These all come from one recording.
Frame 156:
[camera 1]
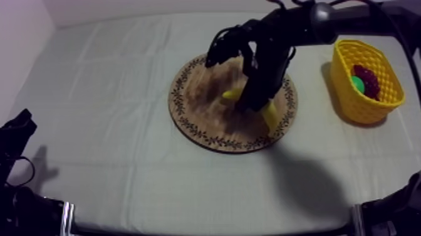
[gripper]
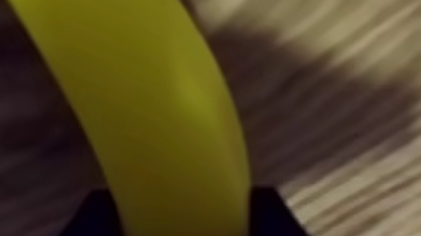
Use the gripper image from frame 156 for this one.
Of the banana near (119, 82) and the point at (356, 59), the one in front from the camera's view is the banana near (119, 82).
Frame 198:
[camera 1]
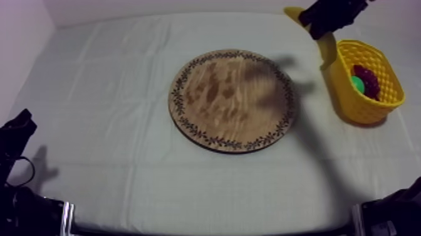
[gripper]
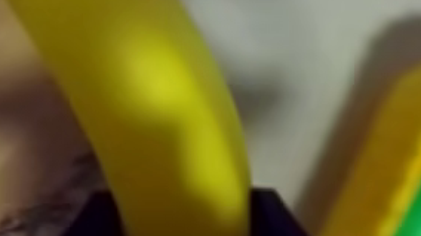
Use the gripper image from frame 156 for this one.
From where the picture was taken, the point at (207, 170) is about 10.7 centimeters away.
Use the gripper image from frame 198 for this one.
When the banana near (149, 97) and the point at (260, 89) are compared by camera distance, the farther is the point at (260, 89).
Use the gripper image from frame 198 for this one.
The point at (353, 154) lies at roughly 34.1 centimeters from the camera.
